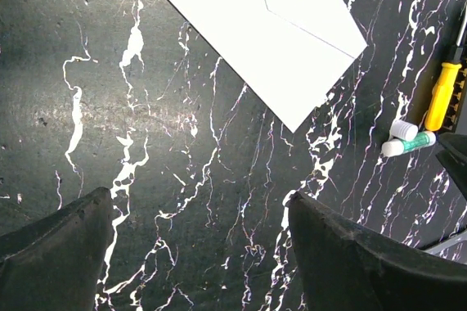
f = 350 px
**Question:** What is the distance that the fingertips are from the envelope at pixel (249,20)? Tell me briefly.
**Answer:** The distance from the fingertips to the envelope at pixel (249,20) is 0.175 m.

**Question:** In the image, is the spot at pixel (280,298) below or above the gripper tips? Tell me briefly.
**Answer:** In the image, the spot at pixel (280,298) is below the gripper tips.

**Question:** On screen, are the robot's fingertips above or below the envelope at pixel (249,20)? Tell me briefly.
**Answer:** In the shot, the robot's fingertips are below the envelope at pixel (249,20).

